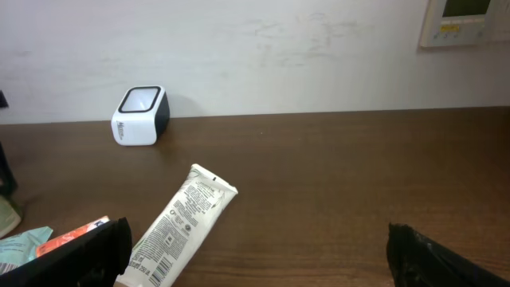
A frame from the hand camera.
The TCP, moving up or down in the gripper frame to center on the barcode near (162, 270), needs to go 13.7 centimetres down.
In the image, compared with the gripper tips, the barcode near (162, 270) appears lower.
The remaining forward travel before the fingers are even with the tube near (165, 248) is 11.5 centimetres.
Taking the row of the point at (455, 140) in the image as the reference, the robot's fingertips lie below it.
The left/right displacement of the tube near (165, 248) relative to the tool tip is 8.7 centimetres to the left.
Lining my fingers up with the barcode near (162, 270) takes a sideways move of 8.5 centimetres to the left.
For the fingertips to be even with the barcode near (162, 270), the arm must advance 9.6 centimetres.
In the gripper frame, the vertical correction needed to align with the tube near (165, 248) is 12.9 centimetres down.
